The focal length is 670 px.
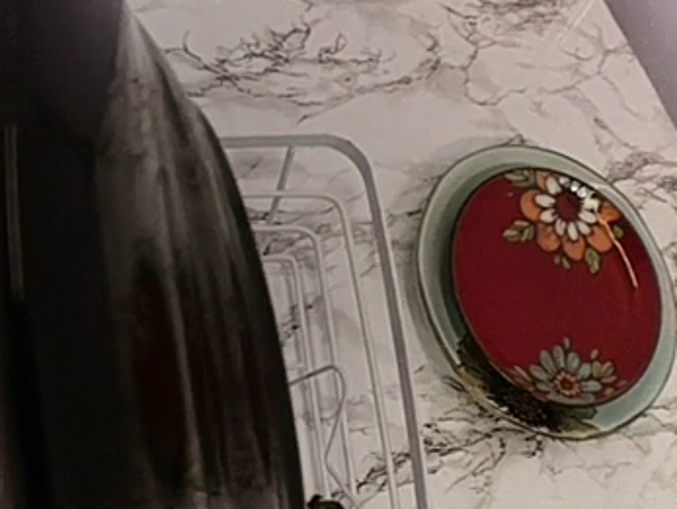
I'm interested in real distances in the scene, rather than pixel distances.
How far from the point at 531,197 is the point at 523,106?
10.1cm

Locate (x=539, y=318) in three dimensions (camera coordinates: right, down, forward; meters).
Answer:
(0.124, 0.040, 0.403)

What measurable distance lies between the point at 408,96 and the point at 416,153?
4.8 cm

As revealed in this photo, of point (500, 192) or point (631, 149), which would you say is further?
point (631, 149)

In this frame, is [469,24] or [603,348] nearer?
[603,348]

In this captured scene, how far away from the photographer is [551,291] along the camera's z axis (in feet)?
1.355

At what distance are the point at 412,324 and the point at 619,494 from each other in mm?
176

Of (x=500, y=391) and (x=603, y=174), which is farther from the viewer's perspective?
(x=603, y=174)

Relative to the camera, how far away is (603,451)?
0.396m

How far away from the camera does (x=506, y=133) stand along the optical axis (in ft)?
1.585

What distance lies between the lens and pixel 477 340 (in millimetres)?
372

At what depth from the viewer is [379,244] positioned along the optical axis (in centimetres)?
39.3

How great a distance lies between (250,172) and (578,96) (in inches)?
11.37

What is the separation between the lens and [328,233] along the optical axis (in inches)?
16.06

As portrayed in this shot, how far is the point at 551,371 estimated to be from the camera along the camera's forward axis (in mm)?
388

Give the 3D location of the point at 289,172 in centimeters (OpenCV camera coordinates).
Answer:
(-3.0, -5.1, 42.0)

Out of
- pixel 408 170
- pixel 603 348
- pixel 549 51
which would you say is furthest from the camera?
pixel 549 51

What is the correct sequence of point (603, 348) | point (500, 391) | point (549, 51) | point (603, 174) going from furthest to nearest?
point (549, 51) > point (603, 174) > point (603, 348) > point (500, 391)

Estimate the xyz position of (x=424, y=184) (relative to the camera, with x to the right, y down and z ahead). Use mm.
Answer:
(57, -46, 443)

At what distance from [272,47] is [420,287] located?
0.204m

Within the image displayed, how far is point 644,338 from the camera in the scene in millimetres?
407

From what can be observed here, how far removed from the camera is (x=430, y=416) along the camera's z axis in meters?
0.376

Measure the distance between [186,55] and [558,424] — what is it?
33.6 cm
